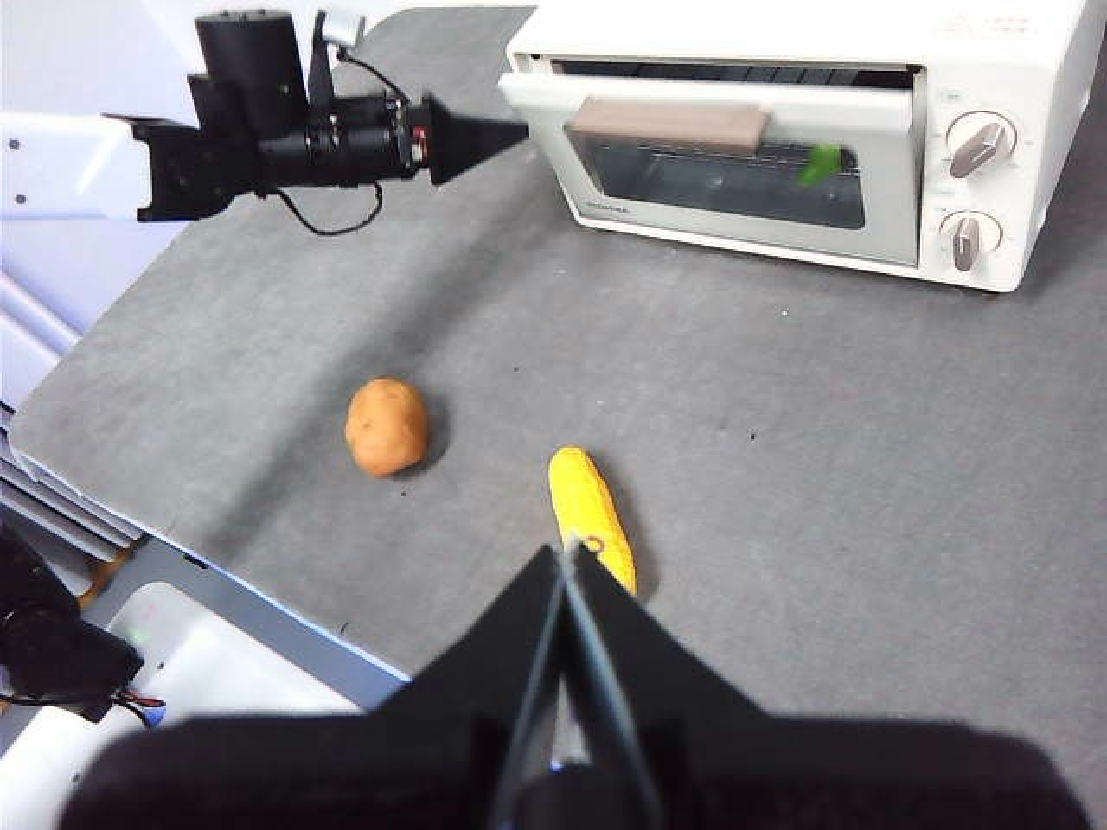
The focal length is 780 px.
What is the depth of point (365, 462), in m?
0.608
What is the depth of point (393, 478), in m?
0.643
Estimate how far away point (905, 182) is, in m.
0.497
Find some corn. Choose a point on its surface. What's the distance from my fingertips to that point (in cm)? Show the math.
Where the fingertips would meet: pixel (566, 563), depth: about 13.4 cm
Corn: pixel (585, 514), depth: about 52.0 cm
Ahead = object depth - fingertip depth = 52.0 - 13.4 = 38.6 cm
Right of the fingertips: about 1.2 cm
Down from the fingertips: about 4.2 cm
Straight-line distance = sqrt(ahead^2 + right^2 + down^2) = sqrt(38.6^2 + 1.2^2 + 4.2^2) = 38.8 cm
